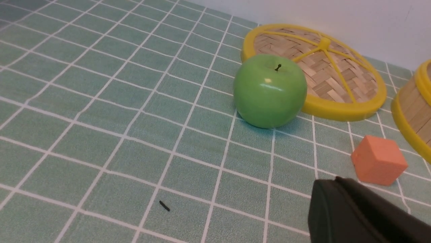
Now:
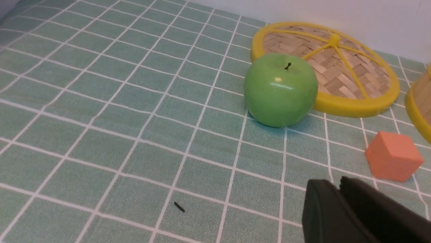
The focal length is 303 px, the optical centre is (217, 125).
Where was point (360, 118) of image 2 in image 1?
[347, 122]
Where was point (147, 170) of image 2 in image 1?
[133, 168]
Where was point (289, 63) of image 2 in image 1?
[279, 65]
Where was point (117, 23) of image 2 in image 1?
[106, 17]
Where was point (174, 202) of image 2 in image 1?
[159, 201]
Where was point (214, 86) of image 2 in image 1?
[204, 85]
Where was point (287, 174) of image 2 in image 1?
[274, 175]
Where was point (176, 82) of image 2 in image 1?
[165, 80]
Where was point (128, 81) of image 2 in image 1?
[116, 76]
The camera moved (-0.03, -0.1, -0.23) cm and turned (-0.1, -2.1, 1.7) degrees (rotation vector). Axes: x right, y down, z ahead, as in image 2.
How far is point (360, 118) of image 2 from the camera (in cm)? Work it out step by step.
In image 1: (347, 122)
Lens distortion: small
Corrected for the turn = (347, 122) rotated by (0.1, 2.1, -1.7) degrees = (360, 117)
Parallax in y = 117 - 118 = -1 px, too small to triangulate
Depth ≈ 38.6 cm
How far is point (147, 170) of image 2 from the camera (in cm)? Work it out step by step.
In image 1: (133, 168)
Lens distortion: small
Corrected for the turn = (133, 168) rotated by (0.1, 2.1, -1.7) degrees = (146, 169)
Parallax in x = 146 - 147 = -1 px, too small to triangulate
Depth ≈ 26.4 cm
